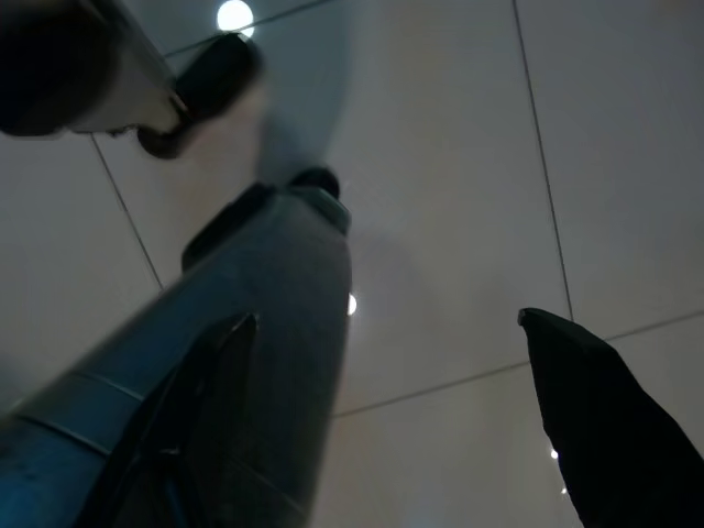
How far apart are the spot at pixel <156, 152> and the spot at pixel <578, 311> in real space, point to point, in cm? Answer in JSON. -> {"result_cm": 60.5}
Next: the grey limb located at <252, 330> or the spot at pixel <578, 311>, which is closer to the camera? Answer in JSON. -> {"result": "grey limb located at <252, 330>"}
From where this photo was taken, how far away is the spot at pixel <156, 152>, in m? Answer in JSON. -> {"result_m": 0.569}
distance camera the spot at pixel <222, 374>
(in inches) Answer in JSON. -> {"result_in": 3.4}
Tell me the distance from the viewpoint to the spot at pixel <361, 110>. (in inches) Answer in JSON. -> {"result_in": 22.3}
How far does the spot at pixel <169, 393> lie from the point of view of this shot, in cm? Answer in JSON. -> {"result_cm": 7.7}
